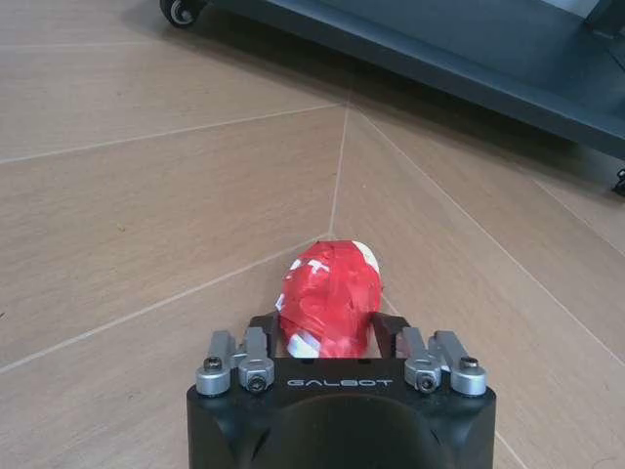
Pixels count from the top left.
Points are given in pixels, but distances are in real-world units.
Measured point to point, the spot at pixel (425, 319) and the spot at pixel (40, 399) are 21.0 cm apart.
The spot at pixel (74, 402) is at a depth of 16.8 cm.
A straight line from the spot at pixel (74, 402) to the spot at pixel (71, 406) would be 0.2 cm long.
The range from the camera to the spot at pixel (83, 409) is 16.7 cm.
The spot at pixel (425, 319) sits 24.7 cm from the camera.
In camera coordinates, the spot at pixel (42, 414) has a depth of 16.2 cm.
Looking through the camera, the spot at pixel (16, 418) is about 15.9 cm away.
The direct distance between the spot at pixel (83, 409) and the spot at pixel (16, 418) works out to 2.5 cm.
